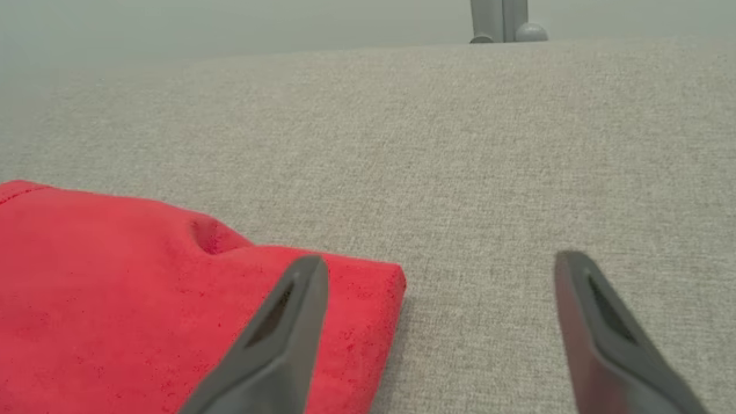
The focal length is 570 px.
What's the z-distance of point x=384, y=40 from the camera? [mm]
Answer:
around 771 mm
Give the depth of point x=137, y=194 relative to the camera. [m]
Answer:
around 0.335 m
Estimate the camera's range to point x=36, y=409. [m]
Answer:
around 0.185 m
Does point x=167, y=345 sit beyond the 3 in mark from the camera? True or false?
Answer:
true
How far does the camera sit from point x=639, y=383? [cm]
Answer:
around 7.7 cm
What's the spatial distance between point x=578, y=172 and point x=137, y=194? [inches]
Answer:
around 9.4 in
